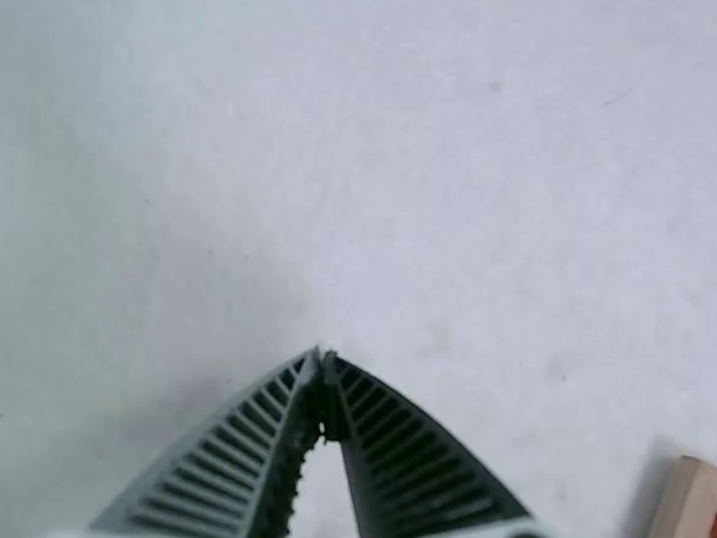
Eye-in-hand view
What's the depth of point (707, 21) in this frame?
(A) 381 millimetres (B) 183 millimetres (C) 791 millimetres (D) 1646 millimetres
B
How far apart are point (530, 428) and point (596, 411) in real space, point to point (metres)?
0.020 metres.
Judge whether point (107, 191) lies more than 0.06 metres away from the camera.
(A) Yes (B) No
A
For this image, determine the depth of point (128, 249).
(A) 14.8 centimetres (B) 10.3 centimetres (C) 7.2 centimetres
A
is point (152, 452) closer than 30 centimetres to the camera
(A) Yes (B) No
A
